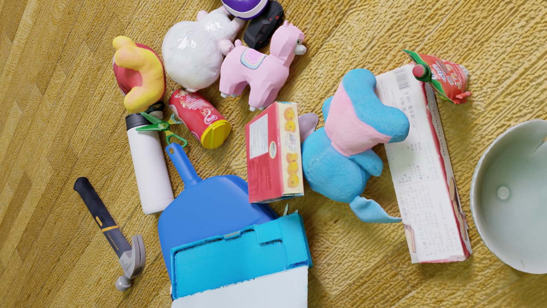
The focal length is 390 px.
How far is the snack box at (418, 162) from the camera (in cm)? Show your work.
Edge pixels: (399, 67), (444, 261)
Actual size across the line of sight ≈ 28.1 cm
Size in the image = √((444 - 399)² + (261 - 67)²) = 199 px
Depth = focal length · actual size / size in the image = 390 · 28.1 / 199 = 55.1 cm
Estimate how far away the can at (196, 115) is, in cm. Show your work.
Edge pixels: (174, 91), (223, 142)
Actual size across the line of sight ≈ 13.8 cm
Size in the image = √((223 - 174)² + (142 - 91)²) = 71 px
Depth = focal length · actual size / size in the image = 390 · 13.8 / 71 = 75.8 cm
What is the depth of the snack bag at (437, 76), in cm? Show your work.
Edge pixels: (403, 50), (467, 79)
Actual size across the line of sight ≈ 8.6 cm
Size in the image = √((467 - 403)² + (79 - 50)²) = 70 px
Depth = focal length · actual size / size in the image = 390 · 8.6 / 70 = 47.9 cm
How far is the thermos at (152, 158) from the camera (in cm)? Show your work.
Edge pixels: (149, 107), (161, 212)
Actual size across the line of sight ≈ 22.8 cm
Size in the image = √((161 - 149)² + (212 - 107)²) = 106 px
Depth = focal length · actual size / size in the image = 390 · 22.8 / 106 = 83.9 cm
